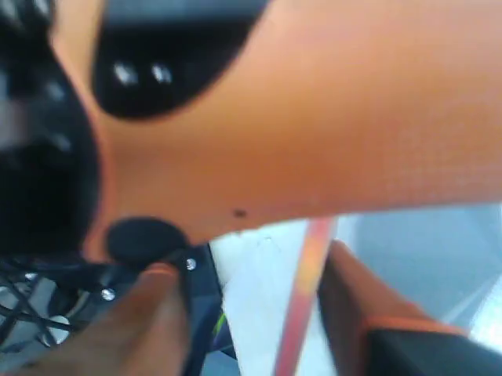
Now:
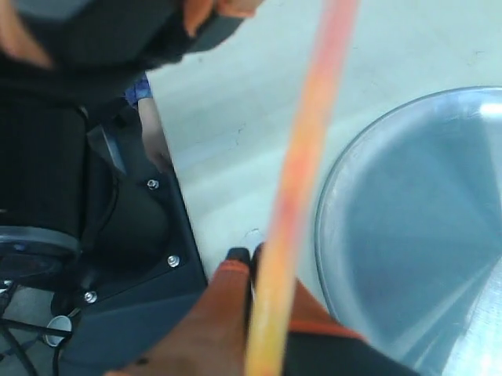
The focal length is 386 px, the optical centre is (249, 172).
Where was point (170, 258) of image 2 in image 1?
[188, 261]
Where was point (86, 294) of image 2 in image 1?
[103, 291]
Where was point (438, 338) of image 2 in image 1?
hidden
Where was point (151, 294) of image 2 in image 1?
hidden
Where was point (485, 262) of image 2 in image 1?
[487, 281]
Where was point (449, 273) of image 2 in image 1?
[453, 290]
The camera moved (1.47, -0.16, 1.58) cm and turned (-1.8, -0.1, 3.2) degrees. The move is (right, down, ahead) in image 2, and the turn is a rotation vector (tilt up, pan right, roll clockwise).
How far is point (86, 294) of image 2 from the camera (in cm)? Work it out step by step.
In image 1: (103, 291)
Lens distortion: small
With the camera's turn undone = (103, 291) rotated by (1.8, 0.1, -3.2) degrees = (112, 286)
Shift in x = 112 - 86 = 26 px
Pixels from centre = 112 - 249 = -137 px
Depth = (focal length * move right - pixels from centre * move ahead) / shift = (386 * 1.47 - (-137) * 1.58) / 26 = (567.42 - (-216.46)) / 26 = 783.88 / 26 = 30.1 cm
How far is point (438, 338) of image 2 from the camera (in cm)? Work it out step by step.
In image 1: hidden, so can't triangulate
Depth ≈ 25.8 cm
